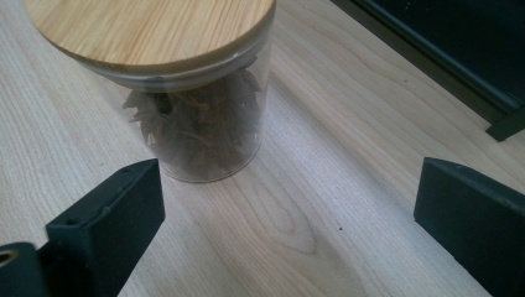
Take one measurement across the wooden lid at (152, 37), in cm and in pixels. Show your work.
Actual span ≈ 5.0 cm
Opposite edges: (46, 37), (256, 37)
Apparent span = 256 - 46 = 210 px
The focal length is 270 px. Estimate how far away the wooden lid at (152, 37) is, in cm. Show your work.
Distance = focal length · actual span / apparent span = 270 · 5.0 / 210 = 6.4 cm
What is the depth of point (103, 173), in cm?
13.7
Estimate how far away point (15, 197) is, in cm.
13.0
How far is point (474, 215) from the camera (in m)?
0.07
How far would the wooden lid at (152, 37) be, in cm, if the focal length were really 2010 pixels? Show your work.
Distance = focal length · actual span / apparent span = 2010 · 5.0 / 210 = 47.9 cm
